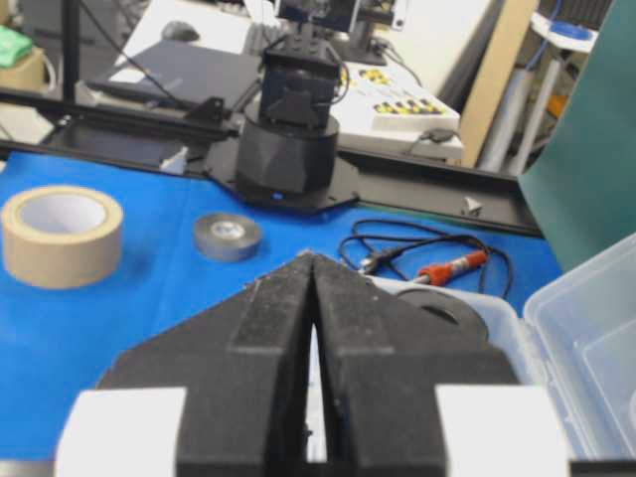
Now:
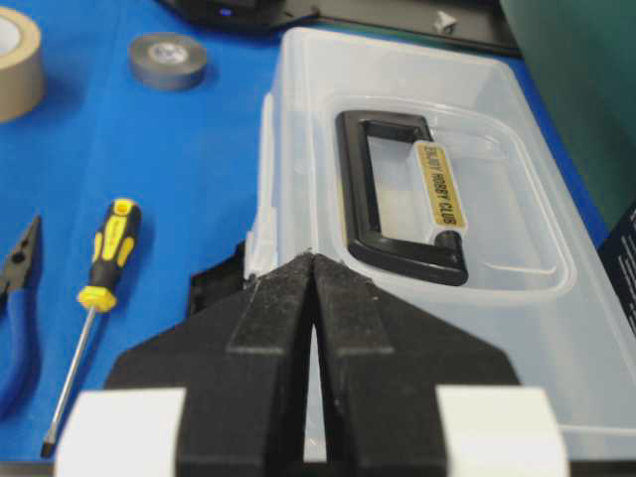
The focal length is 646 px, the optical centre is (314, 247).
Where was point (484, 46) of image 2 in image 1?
[508, 227]
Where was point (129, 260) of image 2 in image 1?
hidden
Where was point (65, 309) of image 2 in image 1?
hidden
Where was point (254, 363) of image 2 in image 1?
on the gripper
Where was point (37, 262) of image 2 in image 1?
hidden
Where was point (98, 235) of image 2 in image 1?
hidden
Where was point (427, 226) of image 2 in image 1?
hidden
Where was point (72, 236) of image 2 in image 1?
hidden
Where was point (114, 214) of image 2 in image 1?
hidden
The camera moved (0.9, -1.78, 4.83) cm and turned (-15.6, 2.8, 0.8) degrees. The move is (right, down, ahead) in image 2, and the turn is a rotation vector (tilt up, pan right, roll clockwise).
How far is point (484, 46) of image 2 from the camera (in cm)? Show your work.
Same point in image 1: (508, 227)
Lens distortion: small
With the camera's turn undone = (508, 227) rotated by (15.6, -2.8, -0.8) degrees = (481, 44)
Shift in x = 481 - 484 = -3 px, too small to triangulate
Estimated depth ≈ 74.2 cm
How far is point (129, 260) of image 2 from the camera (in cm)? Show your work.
Same point in image 1: hidden, so can't triangulate
Estimated depth ≈ 42.4 cm
